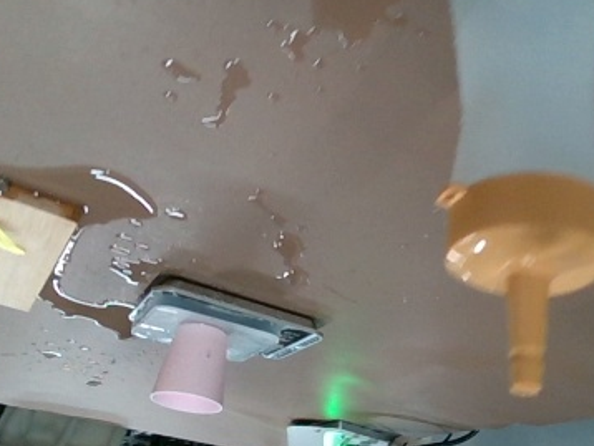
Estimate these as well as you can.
- I need the width of the pink cup @ [188, 368]. (in millimetres)
- Something like 64 mm.
- Estimate how far from the lens the pink cup @ [188, 368] is. (in millimetres)
- That's 664 mm.
- How much does the pink cup @ [188, 368] measure along its longest side, in millimetres?
- About 101 mm.
